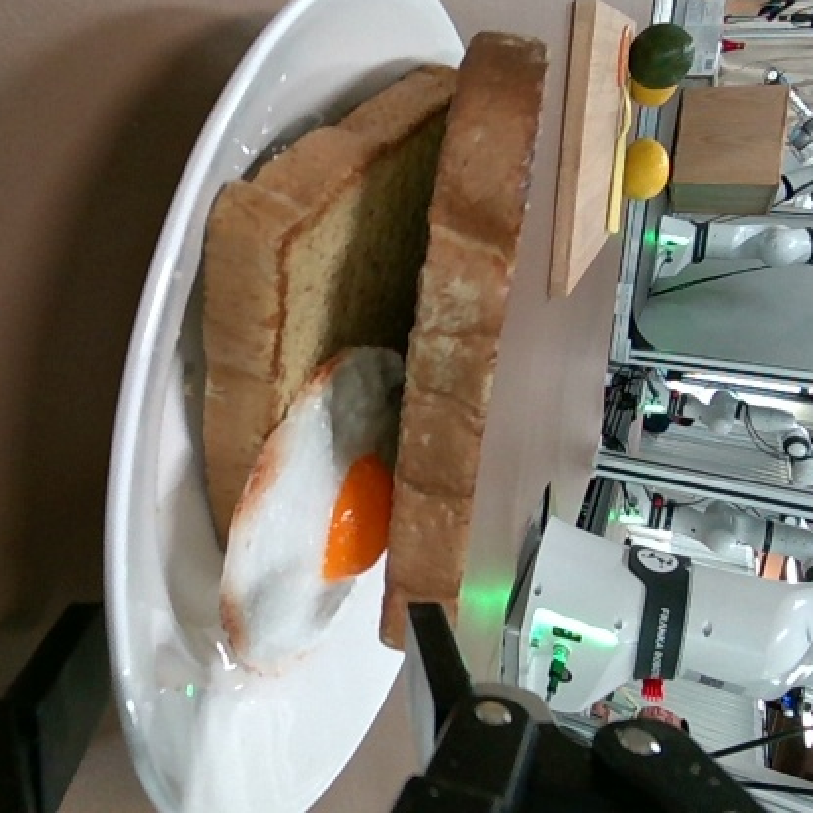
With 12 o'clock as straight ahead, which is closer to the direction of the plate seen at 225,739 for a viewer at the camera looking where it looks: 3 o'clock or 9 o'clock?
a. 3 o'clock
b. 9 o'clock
b. 9 o'clock
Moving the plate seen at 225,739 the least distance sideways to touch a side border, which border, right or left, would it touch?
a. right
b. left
b. left
